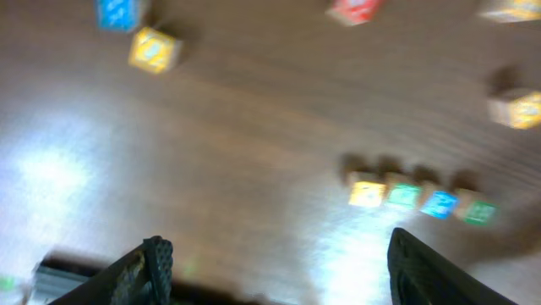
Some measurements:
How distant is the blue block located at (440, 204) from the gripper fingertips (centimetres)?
31.1 cm.
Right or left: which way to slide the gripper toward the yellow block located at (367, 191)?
Right.
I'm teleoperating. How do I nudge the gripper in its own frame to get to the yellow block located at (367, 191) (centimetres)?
11.2 cm to the right; 10.8 cm down; 19.5 cm forward.
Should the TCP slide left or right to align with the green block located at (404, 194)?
Right.
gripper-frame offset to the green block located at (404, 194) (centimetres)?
15.6 cm to the right; 11.2 cm down; 19.6 cm forward.
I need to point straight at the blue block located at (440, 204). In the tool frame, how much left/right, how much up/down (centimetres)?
20.5 cm to the right; 12.8 cm down.
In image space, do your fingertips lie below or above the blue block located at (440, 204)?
Below.
